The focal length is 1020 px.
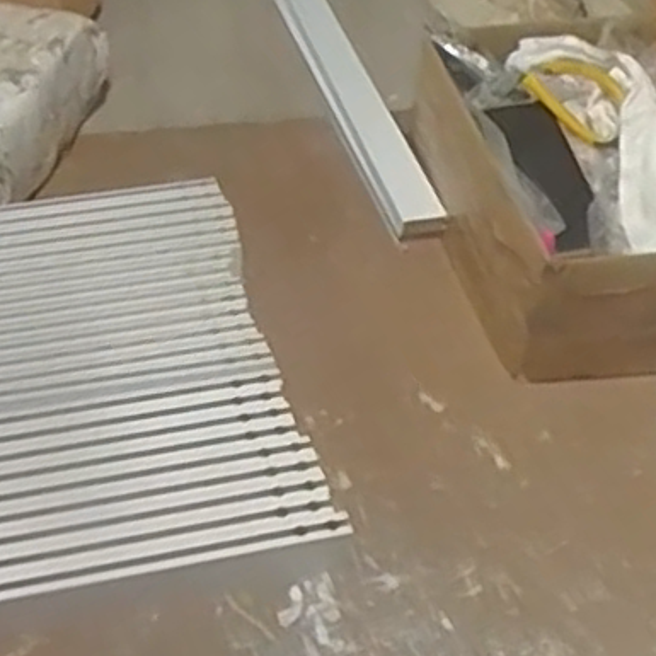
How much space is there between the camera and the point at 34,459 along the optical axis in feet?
2.197

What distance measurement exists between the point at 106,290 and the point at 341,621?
0.317 m

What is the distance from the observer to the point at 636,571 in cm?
68.7

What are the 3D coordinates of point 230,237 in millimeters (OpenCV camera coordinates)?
(-81, -76, 852)

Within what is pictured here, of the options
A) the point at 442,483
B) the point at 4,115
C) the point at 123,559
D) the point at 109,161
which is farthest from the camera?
the point at 109,161

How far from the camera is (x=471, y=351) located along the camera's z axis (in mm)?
808

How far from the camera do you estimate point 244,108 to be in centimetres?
110.7

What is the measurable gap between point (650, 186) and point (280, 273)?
30.6 cm

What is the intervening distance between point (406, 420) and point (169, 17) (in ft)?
2.215

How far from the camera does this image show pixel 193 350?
75.2 centimetres

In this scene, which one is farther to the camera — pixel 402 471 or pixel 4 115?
pixel 4 115

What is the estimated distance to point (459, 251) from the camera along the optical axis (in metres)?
0.892

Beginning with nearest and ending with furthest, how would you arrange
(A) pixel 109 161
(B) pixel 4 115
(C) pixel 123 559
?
(C) pixel 123 559
(B) pixel 4 115
(A) pixel 109 161

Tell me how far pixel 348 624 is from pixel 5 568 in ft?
0.691

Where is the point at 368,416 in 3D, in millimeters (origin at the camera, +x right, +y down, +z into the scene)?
(30, 65, 769)

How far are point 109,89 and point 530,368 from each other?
1.814ft

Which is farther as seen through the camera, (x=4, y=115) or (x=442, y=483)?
(x=4, y=115)

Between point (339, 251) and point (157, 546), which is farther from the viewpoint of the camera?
point (339, 251)

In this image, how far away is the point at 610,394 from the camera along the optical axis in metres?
0.798

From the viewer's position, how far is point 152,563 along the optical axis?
62.3cm

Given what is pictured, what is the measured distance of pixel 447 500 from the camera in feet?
2.363

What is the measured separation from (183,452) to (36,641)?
0.479 ft

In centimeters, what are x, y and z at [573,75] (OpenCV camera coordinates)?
(20.9, -21.5, 87.7)
